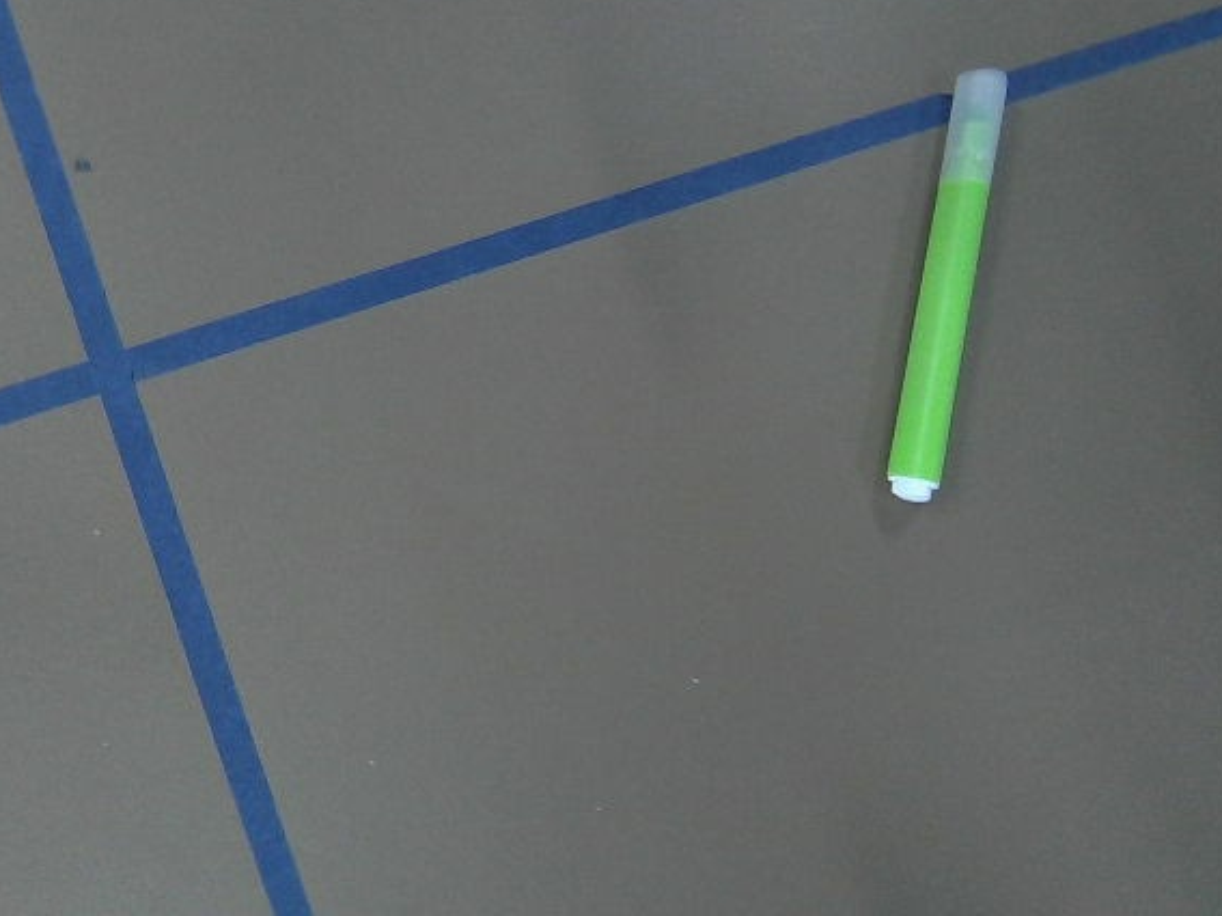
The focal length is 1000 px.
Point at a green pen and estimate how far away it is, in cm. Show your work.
Pixel: (945, 292)
Edges: (910, 501), (982, 70)
Size in the image = sqrt((982 - 910)^2 + (501 - 70)^2) = 437 px
Real size: about 13.6 cm
Distance = focal length * real size / size in the image = 1000 * 13.6 / 437 = 31.1 cm
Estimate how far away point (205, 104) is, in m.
0.295
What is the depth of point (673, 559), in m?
0.304
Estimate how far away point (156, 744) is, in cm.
28.6
